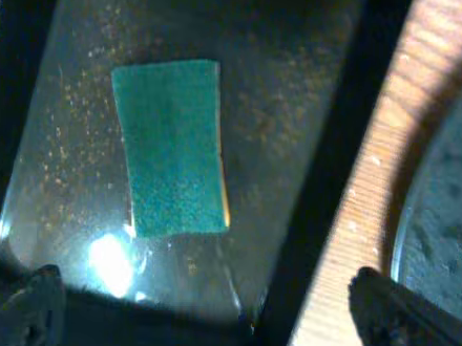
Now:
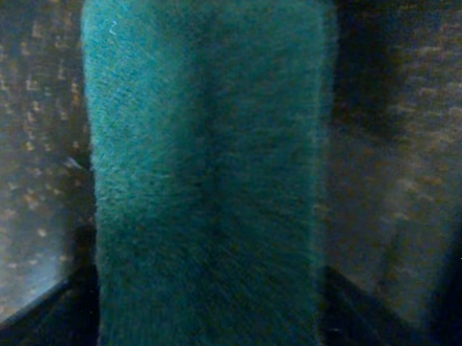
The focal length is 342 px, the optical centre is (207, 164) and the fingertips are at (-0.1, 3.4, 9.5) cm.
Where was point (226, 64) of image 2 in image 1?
[175, 93]
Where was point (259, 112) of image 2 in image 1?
[190, 112]
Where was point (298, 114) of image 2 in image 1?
[208, 111]
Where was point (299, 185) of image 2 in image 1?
[211, 143]
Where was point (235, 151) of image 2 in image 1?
[182, 130]
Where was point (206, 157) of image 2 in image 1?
[169, 133]
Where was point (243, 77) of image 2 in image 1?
[182, 97]
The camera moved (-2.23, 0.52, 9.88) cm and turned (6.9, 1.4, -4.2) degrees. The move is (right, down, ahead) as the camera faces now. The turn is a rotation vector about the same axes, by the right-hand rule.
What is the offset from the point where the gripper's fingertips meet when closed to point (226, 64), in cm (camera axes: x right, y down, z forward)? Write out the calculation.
In image 1: (175, 93)
Lens distortion: small
With the camera's turn undone = (175, 93) rotated by (-6.9, -1.4, 4.2) degrees = (171, 133)
Shift in y = 133 - 64 = 69 px
Pixels from centre = 133 - 164 = -31 px
Depth = (focal length · move down - pixels from centre · move ahead) / shift = (342 · 0.52 - (-31) · 9.88) / 69 = (177.84 - (-306.28)) / 69 = 484.12 / 69 = 7.0 cm
Right of the camera = (x - centre x) · depth / focal length = (226 - 207) · 7.0 / 342 = 0.4 cm
Down from the camera = (y - centre y) · depth / focal length = (64 - 164) · 7.0 / 342 = -2.0 cm
Offset = (right, down, depth) - fingertips = (0.4, -2.0, 7.0) - (-0.1, 3.4, 9.5) = (0.5, -5.4, -2.5) cm
Between the fingers? no
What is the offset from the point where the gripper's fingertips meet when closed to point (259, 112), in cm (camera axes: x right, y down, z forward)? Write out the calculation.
In image 1: (190, 112)
Lens distortion: small
With the camera's turn undone = (190, 112) rotated by (-6.9, -1.4, 4.2) degrees = (184, 152)
Shift in x = 184 - 259 = -75 px
Pixels from centre = 184 - 207 = -23 px
Depth = (focal length · move right - pixels from centre · move ahead) / shift = (342 · (-2.23) - (-23) · 9.88) / (-75) = (-762.66 - (-227.24)) / (-75) = -535.42 / (-75) = 7.1 cm
Right of the camera = (x - centre x) · depth / focal length = (259 - 207) · 7.1 / 342 = 1.1 cm
Down from the camera = (y - centre y) · depth / focal length = (112 - 164) · 7.1 / 342 = -1.1 cm
Offset = (right, down, depth) - fingertips = (1.1, -1.1, 7.1) - (-0.1, 3.4, 9.5) = (1.2, -4.5, -2.4) cm
Between the fingers? no
